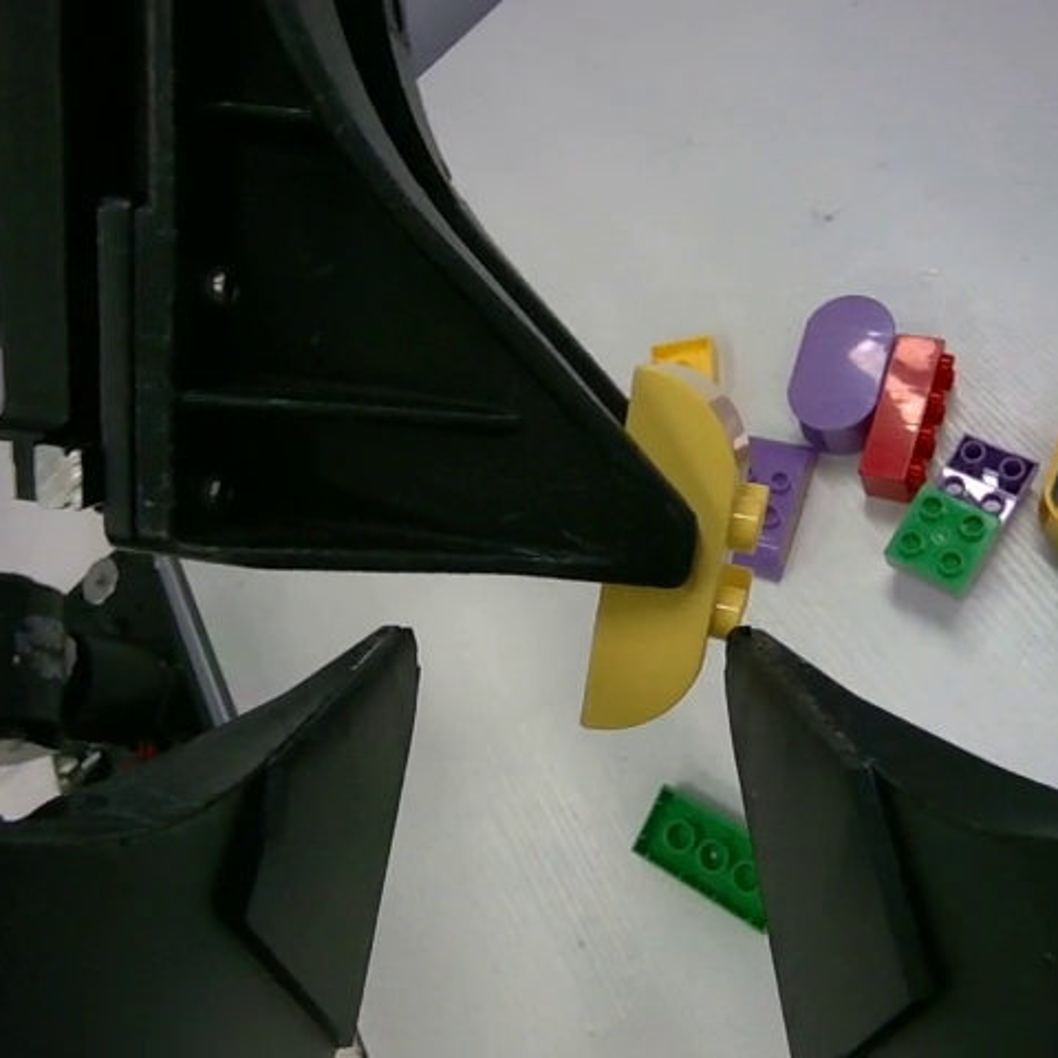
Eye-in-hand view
Is the purple brick at pixel 836,375 more than 50mm in width? (yes/no)
no
To reach the red lego at pixel 900,441, does the green brick at pixel 691,838 need to go left or right, judging by the image?
right
Fingers open to 12mm. Is the red lego at pixel 900,441 too wide for them? (yes/no)
yes
The green brick at pixel 691,838 remains still. In the picture, must the purple brick at pixel 836,375 travel down or up to get to it?
down
On screen, relative to the green brick at pixel 691,838, is the red lego at pixel 900,441 up or down?
up
